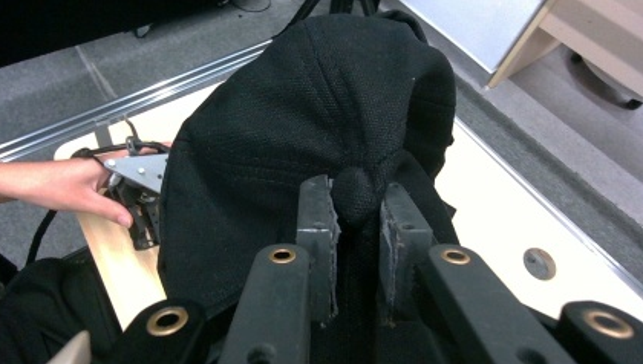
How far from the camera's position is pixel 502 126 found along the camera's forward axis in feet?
4.67

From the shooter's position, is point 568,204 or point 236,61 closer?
point 568,204

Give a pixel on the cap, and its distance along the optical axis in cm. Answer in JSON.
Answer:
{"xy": [302, 129], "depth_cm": 11.2}

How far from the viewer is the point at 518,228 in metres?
0.51

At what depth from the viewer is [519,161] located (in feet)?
4.40

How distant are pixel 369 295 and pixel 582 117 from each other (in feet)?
6.12

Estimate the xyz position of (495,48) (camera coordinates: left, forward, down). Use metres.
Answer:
(-0.736, 1.407, -0.569)

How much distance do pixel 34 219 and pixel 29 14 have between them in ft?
2.37

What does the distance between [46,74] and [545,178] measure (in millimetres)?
2057

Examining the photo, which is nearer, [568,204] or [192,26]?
[568,204]

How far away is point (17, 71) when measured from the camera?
133.5cm

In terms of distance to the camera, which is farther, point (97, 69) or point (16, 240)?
point (97, 69)

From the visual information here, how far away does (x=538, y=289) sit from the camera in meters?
0.47

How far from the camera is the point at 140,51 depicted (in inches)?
57.38

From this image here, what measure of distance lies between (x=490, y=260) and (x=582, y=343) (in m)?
0.48

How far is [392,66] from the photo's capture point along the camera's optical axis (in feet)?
0.37

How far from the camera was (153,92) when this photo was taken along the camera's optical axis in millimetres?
1348

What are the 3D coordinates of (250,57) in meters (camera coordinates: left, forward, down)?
(0.322, 1.495, -0.563)
